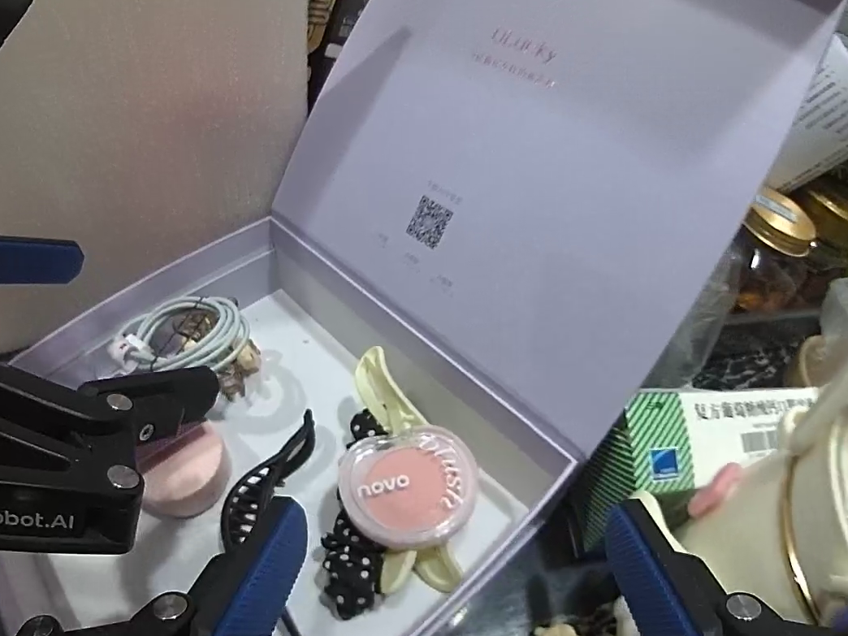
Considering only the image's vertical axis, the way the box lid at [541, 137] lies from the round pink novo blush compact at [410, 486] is up.
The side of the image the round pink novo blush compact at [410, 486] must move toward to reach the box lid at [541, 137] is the right.
